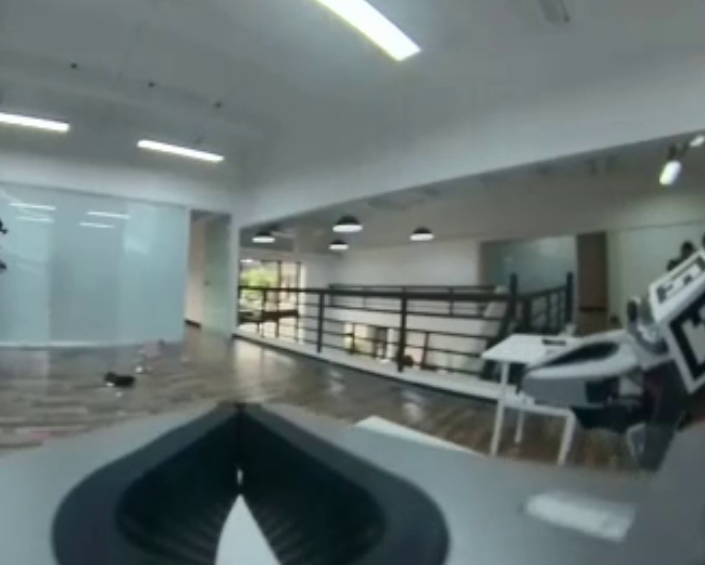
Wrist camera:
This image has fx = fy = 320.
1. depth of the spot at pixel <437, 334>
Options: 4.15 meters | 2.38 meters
4.15 meters
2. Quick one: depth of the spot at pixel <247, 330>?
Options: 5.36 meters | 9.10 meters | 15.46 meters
5.36 meters
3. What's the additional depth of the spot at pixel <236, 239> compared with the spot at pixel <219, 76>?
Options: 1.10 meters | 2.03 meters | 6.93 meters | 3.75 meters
2.03 meters
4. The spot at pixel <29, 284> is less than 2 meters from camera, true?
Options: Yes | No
No
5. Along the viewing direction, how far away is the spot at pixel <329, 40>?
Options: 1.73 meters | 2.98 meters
2.98 meters
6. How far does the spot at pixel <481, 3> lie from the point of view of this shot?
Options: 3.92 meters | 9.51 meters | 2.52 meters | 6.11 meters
2.52 meters
